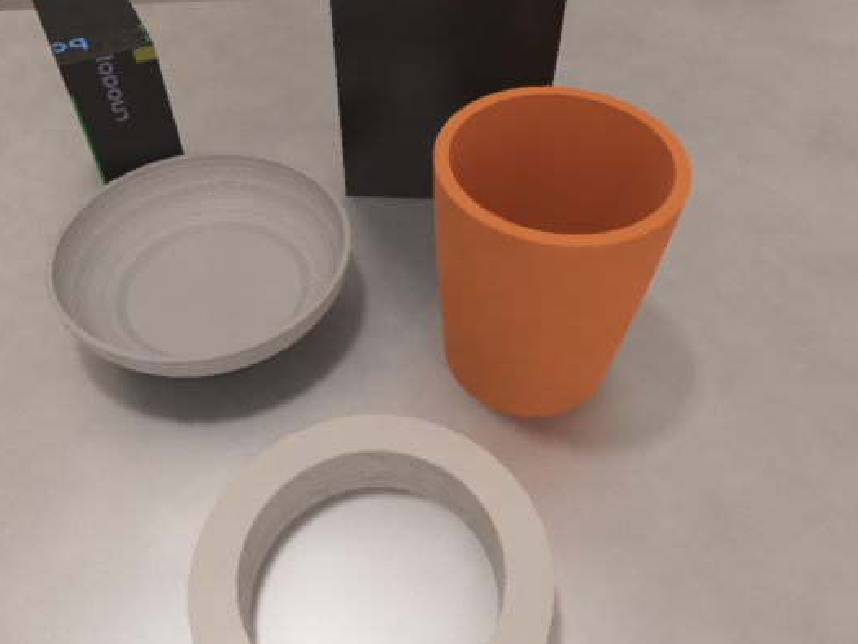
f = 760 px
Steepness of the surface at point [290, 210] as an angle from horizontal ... 46 deg
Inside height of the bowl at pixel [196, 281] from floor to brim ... 26mm
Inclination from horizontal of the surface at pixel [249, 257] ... 0 deg
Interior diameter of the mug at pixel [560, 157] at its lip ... 67mm
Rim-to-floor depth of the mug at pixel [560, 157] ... 84mm
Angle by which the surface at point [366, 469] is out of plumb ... 0 deg
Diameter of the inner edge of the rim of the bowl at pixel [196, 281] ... 108mm
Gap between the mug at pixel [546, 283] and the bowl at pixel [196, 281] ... 35mm
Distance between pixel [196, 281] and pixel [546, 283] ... 158mm
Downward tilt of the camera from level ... 50 deg
